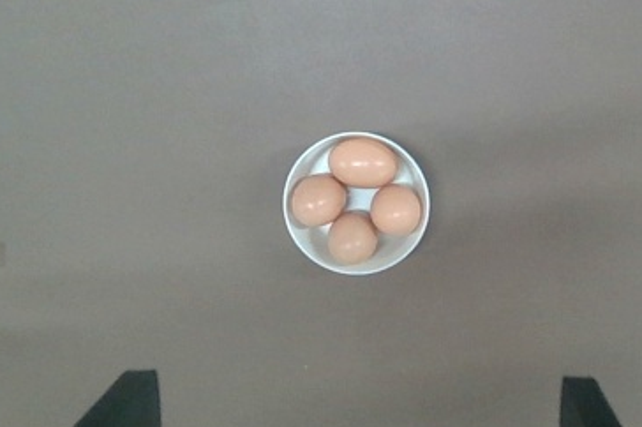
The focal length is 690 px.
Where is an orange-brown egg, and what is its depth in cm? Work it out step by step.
Position in the image: (355, 240)
Opposite edges: (352, 212), (352, 263)
Size in pixels = 263 - 212 = 51 px
True size ~ 4.2 cm
Depth = focal length * true size / size in pixels = 690 * 4.2 / 51 = 56.8 cm
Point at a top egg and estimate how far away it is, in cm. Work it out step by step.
Position in the image: (362, 161)
Opposite edges: (328, 163), (397, 163)
Size in pixels = 397 - 328 = 69 px
True size ~ 5.6 cm
Depth = focal length * true size / size in pixels = 690 * 5.6 / 69 = 56.0 cm
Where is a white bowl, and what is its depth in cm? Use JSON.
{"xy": [311, 240], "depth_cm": 56.9}
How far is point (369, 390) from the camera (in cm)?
62.9
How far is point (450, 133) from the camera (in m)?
0.595
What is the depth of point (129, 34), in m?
0.583
